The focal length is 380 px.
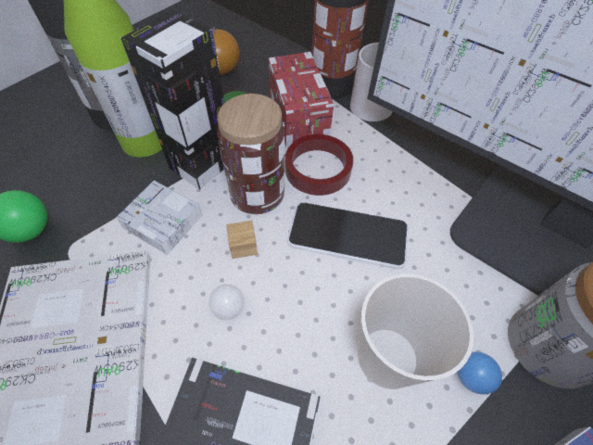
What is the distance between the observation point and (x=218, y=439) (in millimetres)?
361

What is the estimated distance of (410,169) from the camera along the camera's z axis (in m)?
0.569

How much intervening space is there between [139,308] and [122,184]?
20.7 centimetres

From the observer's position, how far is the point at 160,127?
47.9 cm

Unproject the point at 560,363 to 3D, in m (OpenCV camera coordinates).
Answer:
(0.240, 0.129, 0.371)

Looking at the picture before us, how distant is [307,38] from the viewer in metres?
2.033

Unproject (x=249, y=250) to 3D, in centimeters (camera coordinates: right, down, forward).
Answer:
(-5.9, 3.5, 47.0)

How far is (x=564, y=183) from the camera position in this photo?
442mm

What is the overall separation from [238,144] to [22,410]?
0.345m

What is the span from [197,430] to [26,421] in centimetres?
16.8

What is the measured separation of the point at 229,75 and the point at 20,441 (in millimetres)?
600

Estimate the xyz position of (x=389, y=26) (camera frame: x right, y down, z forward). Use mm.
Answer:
(106, -225, 450)

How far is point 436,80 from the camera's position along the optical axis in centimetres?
45.7

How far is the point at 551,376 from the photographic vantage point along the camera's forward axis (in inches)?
15.42

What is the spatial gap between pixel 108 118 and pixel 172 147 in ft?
0.367

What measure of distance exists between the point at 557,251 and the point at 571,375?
6.55 inches

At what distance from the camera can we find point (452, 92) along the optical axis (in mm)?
455

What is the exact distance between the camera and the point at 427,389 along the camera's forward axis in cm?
40.3
